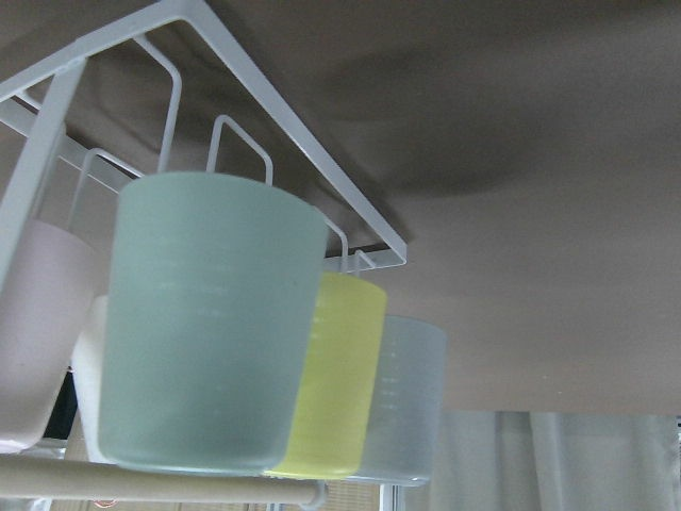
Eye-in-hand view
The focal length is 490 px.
depth to point column 641, row 259 - 0.348 meters
point column 310, row 411 depth value - 0.200 meters
closer: point column 412, row 203 or point column 499, row 332 - point column 412, row 203
3D dist point column 412, row 203 to point column 585, row 105 - 0.114 meters
point column 93, row 442 camera range - 0.241 meters
